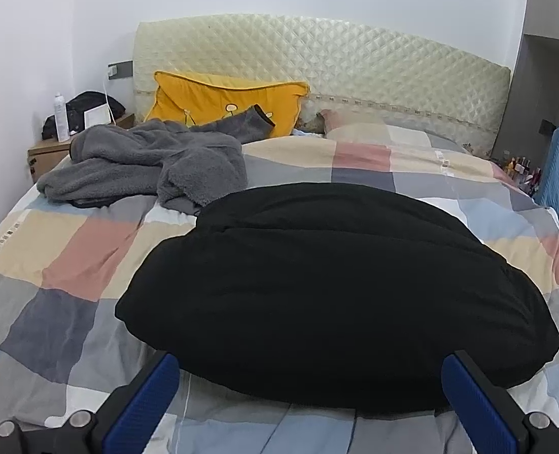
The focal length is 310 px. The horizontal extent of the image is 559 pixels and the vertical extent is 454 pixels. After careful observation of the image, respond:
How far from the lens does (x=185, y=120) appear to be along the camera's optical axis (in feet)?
3.679

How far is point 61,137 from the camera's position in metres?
1.104

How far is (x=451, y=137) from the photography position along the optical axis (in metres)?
1.272

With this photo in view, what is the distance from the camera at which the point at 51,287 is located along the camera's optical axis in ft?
1.450

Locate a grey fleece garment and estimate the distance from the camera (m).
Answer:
[145,165], 0.748 m

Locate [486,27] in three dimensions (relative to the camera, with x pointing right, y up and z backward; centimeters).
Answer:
(95.2, 102.5, -103.7)

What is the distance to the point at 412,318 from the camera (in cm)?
28.1

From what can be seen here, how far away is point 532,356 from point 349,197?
1.086 ft

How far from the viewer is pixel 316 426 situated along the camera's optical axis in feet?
0.946

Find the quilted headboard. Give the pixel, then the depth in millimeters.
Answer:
(363,66), 1171 millimeters

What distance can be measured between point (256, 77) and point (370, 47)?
0.496 meters

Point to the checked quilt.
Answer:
(34,294)

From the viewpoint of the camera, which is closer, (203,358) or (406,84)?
(203,358)

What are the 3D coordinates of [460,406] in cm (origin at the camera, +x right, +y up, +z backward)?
(6.0, -5.9, -7.9)

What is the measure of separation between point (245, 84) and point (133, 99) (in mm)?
653

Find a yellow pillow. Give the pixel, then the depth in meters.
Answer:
(221, 99), 1.154 meters

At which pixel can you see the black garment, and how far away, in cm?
(333, 294), 29.6 cm

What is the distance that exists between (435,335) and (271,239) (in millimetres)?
203

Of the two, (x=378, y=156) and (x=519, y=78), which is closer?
(x=378, y=156)

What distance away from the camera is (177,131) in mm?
967

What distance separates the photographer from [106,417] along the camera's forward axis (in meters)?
0.064

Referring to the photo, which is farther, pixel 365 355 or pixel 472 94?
pixel 472 94
